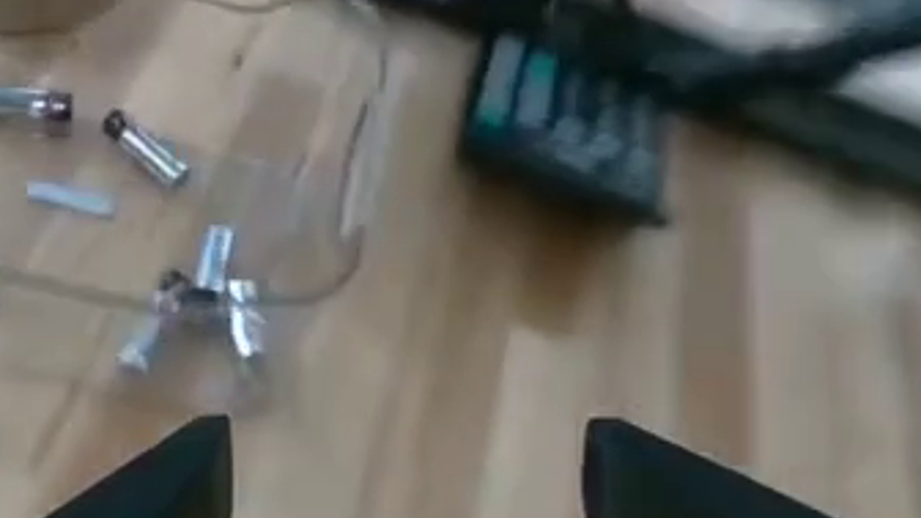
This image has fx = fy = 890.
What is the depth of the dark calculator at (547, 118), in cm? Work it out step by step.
Real size ~ 11.4 cm
Endpoints: (469, 96), (661, 152)
Size in the image = sqrt((661 - 469)**2 + (152 - 96)**2) = 200 px
Distance = focal length * real size / size in the image = 890 * 11.4 / 200 = 50.7 cm
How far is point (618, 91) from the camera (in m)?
0.54
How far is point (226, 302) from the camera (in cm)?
40.7
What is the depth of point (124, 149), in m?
0.44
